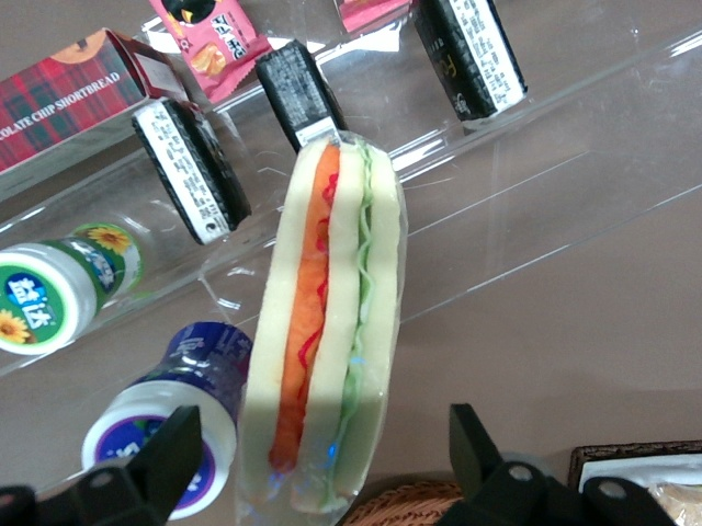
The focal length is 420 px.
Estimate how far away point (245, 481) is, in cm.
13.8
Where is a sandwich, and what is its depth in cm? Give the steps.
Pixel: (315, 399)
Opposite edges: (260, 311), (395, 337)
Apparent size = √((395 − 260)² + (337 − 311)²) = 137 px
Actual size ≈ 5.3 cm
Depth = focal length × actual size / apparent size = 420 × 5.3 / 137 = 16.2 cm
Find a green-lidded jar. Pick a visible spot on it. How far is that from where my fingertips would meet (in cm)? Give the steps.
Where the fingertips would meet: at (329, 408), depth ≈ 15.5 cm
Green-lidded jar: at (57, 282), depth ≈ 20.4 cm
Forward = object depth − fingertip depth = 20.4 − 15.5 = 4.9 cm
Right of the fingertips ≈ -13.5 cm
Down from the fingertips ≈ -4.4 cm
Distance = √(forward² + right² + down²) = √(4.9² + (-13.5)² + (-4.4)²) = 15.0 cm
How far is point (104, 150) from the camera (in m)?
0.32
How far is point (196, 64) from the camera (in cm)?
27.4
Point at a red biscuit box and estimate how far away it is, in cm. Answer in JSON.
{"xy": [67, 106], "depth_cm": 23.6}
